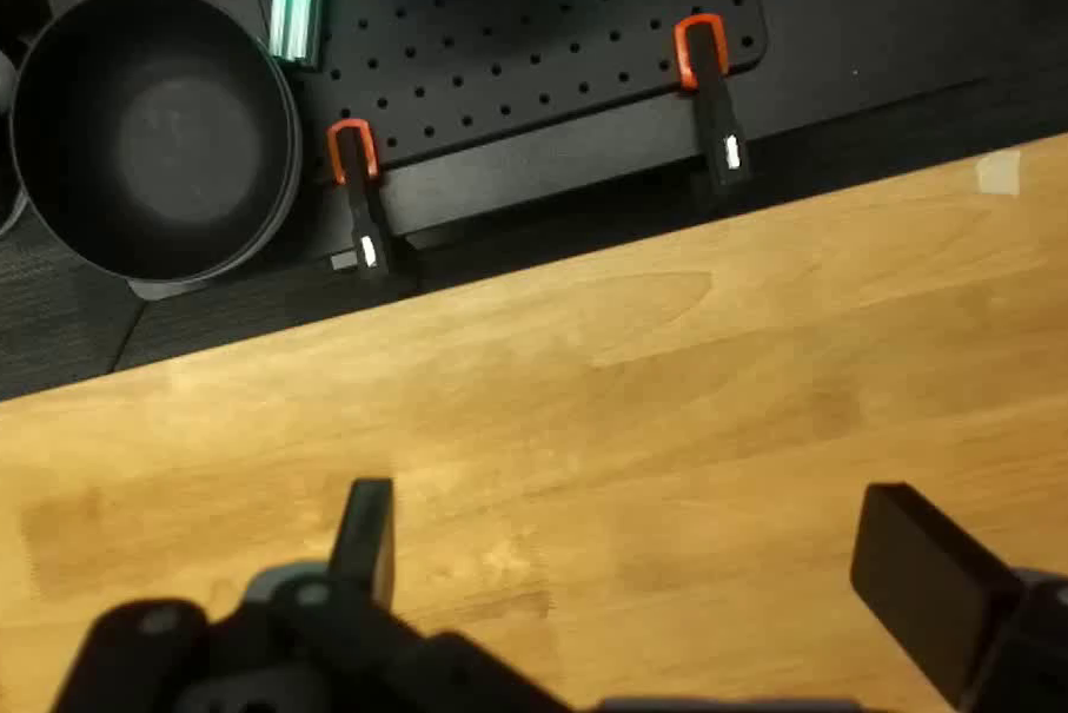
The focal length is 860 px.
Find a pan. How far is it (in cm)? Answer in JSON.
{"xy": [173, 139], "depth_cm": 57.9}
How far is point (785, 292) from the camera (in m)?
0.529
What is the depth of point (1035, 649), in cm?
9.7
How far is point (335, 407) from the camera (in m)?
0.577
